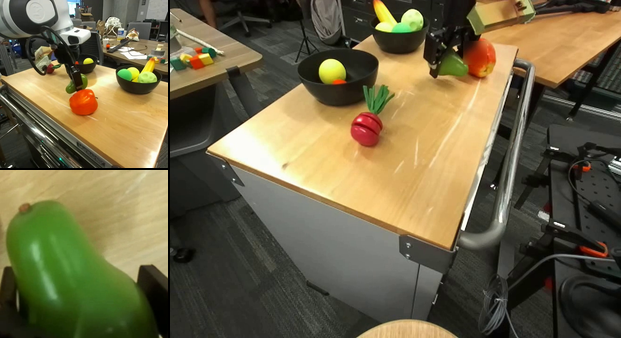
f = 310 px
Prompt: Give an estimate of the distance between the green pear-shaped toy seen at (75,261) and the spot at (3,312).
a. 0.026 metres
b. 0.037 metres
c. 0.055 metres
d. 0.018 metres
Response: b

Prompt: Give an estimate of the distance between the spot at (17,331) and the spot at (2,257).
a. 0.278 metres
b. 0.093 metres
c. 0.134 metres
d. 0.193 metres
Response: b

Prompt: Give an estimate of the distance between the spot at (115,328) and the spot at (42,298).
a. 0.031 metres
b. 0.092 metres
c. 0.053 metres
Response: a

